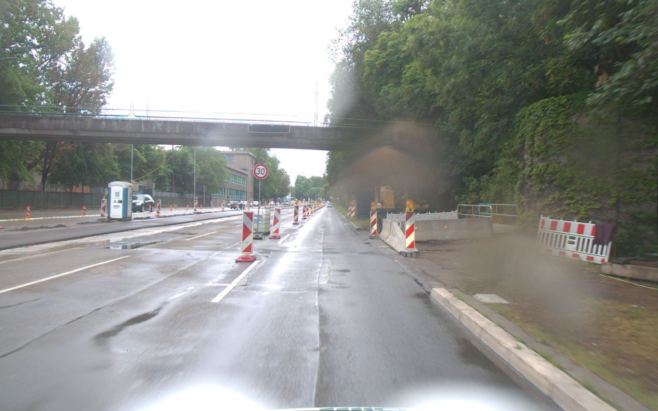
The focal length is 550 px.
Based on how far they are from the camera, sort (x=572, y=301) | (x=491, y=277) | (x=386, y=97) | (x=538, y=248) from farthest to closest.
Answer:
1. (x=386, y=97)
2. (x=538, y=248)
3. (x=491, y=277)
4. (x=572, y=301)

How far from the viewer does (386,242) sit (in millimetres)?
21006

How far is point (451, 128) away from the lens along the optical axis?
3225 cm

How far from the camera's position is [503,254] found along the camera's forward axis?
15.4m

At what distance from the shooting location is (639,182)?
536 inches

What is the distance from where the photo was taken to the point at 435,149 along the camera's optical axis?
106ft

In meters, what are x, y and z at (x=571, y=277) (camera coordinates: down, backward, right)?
(1.56, -12.08, 5.17)

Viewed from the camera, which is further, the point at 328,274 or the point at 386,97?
the point at 386,97

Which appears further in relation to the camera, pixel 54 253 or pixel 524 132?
pixel 524 132

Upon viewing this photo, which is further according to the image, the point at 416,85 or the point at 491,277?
the point at 416,85

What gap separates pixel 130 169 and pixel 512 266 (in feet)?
215

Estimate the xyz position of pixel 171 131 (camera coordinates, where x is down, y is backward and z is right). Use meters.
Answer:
(-4.00, -32.84, -9.67)

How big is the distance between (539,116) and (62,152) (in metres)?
56.3

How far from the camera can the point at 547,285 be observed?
34.7 ft

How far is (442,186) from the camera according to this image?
104 feet

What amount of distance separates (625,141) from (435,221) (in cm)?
883

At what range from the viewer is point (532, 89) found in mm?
18904

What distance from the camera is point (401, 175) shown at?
30.3 metres

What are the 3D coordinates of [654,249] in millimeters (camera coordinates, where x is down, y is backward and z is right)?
(1077, -13326, 7697)

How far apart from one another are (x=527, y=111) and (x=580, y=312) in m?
9.62

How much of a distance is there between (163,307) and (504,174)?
56.3ft

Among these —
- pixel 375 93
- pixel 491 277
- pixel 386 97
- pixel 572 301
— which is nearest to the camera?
pixel 572 301

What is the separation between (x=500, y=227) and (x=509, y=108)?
19.5ft
